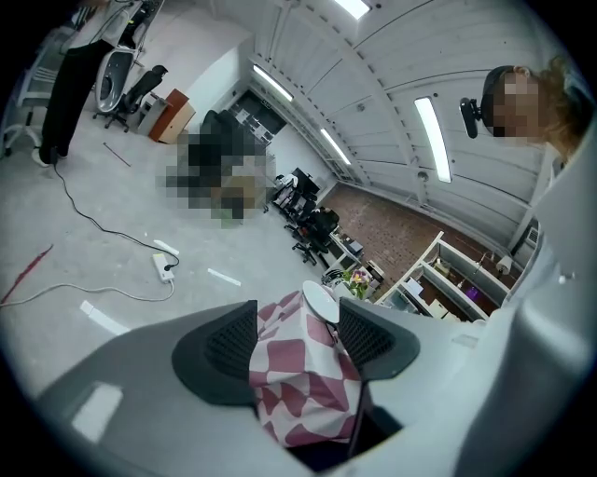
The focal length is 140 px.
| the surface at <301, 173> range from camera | 4.50 m |
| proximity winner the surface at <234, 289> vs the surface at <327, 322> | the surface at <327, 322> |
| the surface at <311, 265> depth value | 2.86 m |
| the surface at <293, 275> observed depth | 1.94 m |
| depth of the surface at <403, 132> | 1.64 m |
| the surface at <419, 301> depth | 1.42 m |
